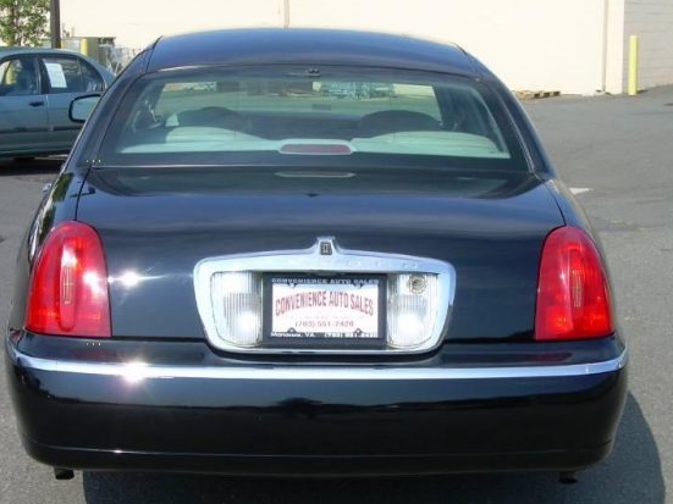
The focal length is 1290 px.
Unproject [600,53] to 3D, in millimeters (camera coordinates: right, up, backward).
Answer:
(5617, 4237, -27552)

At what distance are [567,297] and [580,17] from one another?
24976 mm

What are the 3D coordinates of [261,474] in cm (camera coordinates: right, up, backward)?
(-21, -64, -369)

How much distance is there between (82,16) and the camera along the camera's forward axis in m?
37.4

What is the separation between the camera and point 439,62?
5.04m

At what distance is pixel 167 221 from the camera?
12.5 ft

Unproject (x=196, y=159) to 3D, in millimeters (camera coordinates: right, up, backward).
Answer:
(-478, 316, -4389)

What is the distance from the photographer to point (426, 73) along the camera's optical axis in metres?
4.91

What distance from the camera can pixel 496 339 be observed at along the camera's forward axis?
3.71 metres

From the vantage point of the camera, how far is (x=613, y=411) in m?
3.81

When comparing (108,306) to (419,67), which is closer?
(108,306)

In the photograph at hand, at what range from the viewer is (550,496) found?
180 inches

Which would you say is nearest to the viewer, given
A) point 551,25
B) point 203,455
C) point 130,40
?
point 203,455

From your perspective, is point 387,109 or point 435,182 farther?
point 387,109

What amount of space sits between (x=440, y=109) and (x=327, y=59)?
19.5 inches

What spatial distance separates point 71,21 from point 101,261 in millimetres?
35370

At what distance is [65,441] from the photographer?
369 centimetres

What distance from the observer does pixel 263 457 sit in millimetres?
3647

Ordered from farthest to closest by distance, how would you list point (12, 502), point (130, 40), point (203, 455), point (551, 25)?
point (130, 40), point (551, 25), point (12, 502), point (203, 455)

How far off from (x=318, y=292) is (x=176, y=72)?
58.5 inches

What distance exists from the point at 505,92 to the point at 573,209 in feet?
3.03

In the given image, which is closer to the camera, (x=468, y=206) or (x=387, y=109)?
(x=468, y=206)

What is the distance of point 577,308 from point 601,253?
0.28 m
